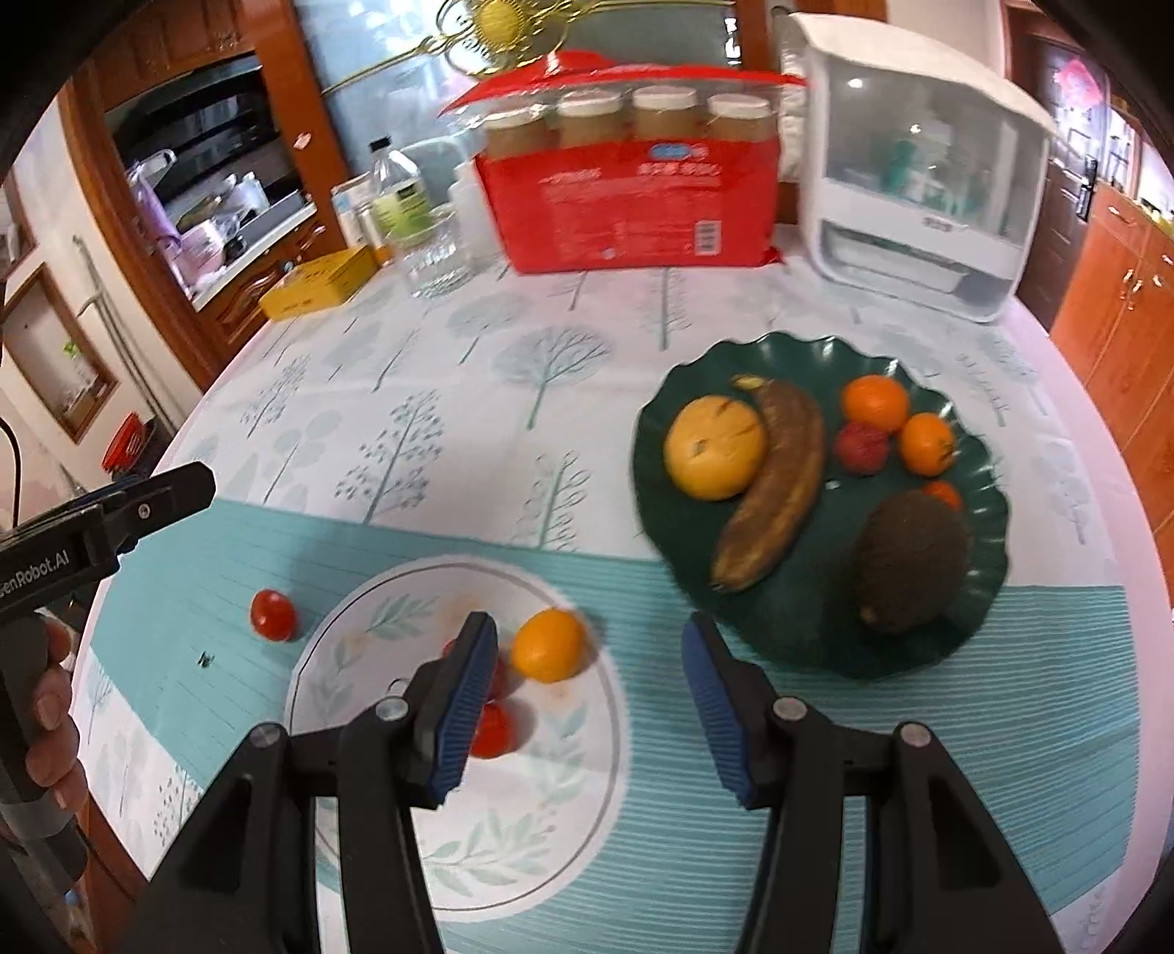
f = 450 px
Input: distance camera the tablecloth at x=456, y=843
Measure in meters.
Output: 0.163
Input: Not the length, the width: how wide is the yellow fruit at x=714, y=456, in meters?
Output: 0.051
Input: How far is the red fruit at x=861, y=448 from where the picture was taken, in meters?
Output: 0.222
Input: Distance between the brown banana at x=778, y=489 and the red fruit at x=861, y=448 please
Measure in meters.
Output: 0.071
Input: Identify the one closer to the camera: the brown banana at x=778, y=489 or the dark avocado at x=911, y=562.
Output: dark avocado
